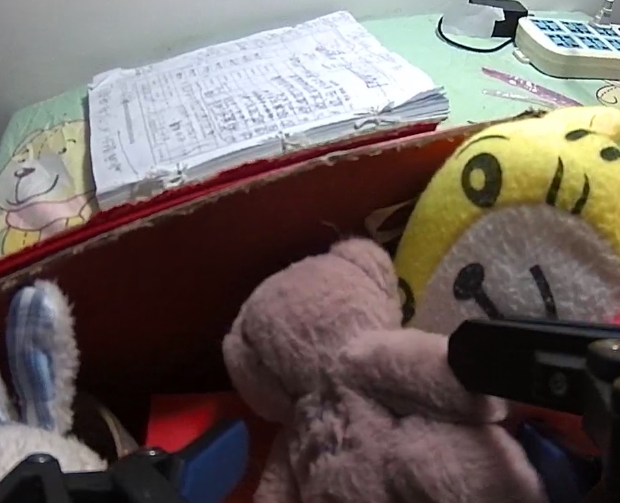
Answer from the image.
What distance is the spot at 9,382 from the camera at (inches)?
6.1 in
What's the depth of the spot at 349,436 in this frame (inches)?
5.5 in
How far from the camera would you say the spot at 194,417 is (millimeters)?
202 mm
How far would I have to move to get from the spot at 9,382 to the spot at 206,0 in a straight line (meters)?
0.459 m
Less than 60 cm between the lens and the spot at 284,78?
yep
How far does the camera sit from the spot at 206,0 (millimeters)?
492 mm
